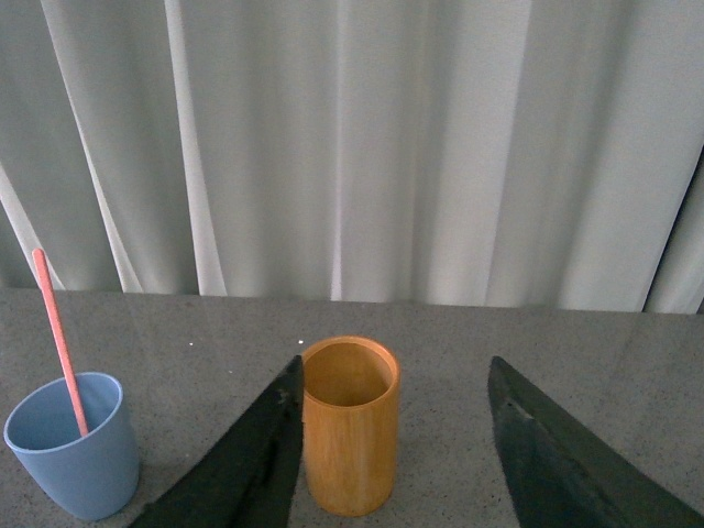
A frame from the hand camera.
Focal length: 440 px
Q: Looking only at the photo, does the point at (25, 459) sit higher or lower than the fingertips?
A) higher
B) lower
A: B
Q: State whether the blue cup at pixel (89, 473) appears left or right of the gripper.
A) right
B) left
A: B
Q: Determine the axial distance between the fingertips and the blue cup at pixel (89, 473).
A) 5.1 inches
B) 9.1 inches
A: A
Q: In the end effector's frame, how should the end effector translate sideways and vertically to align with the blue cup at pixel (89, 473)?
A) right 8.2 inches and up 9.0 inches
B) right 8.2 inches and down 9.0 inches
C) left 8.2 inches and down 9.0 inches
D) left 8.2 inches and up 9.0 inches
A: C
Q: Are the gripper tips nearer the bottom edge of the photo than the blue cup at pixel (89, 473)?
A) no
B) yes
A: A
